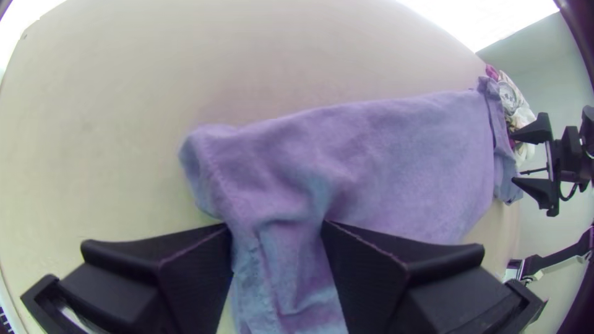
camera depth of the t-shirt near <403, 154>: 119 mm
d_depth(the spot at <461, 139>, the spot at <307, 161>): 37 mm
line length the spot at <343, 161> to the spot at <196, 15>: 126 mm
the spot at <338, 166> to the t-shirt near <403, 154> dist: 52 mm
